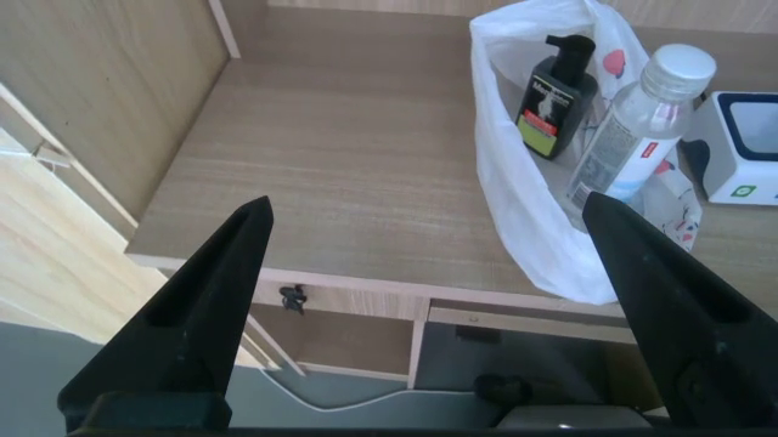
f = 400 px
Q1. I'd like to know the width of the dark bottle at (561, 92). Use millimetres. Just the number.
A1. 65

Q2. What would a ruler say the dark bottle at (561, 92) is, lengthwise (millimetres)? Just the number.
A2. 133

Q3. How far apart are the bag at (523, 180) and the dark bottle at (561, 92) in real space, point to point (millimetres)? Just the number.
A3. 138

